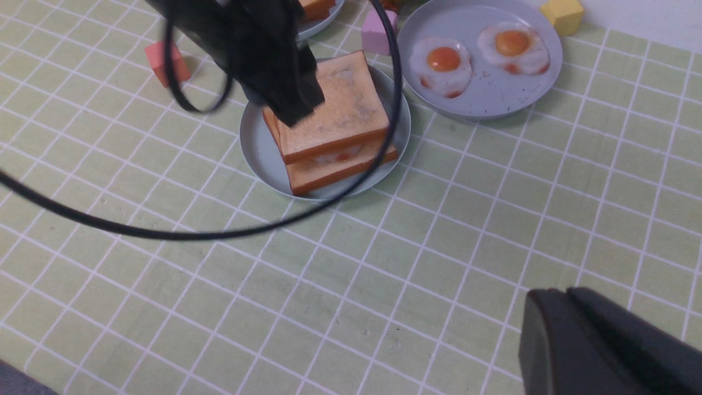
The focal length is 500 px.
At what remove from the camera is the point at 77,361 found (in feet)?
1.518

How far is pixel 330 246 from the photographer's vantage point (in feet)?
1.638

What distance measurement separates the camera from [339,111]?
0.516 metres

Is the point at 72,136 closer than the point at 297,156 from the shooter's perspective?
No

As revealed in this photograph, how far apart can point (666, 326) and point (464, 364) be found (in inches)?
7.21

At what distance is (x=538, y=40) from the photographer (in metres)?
0.593

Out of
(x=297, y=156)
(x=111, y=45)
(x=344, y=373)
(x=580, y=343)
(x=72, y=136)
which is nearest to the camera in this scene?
(x=580, y=343)

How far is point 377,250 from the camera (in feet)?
1.621

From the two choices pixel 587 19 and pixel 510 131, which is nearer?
pixel 510 131

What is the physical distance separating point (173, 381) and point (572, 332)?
0.436 m

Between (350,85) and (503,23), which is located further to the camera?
(503,23)

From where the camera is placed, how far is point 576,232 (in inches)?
19.29

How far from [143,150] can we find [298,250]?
0.729ft

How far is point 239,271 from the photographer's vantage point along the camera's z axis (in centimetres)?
49.3

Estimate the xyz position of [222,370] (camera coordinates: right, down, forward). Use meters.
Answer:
(-0.125, 0.148, 0.452)

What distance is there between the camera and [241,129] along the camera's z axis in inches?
21.36

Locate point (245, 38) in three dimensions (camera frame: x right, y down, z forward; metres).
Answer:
(-0.069, -0.101, 0.299)

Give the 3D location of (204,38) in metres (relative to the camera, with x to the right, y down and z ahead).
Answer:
(-0.089, -0.095, 0.283)

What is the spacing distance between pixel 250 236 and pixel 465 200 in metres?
0.224

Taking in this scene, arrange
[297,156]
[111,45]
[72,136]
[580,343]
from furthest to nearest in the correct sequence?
1. [111,45]
2. [72,136]
3. [297,156]
4. [580,343]

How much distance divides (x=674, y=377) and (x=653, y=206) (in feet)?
1.586

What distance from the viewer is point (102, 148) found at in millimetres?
570

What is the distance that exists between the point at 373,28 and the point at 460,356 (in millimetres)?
376
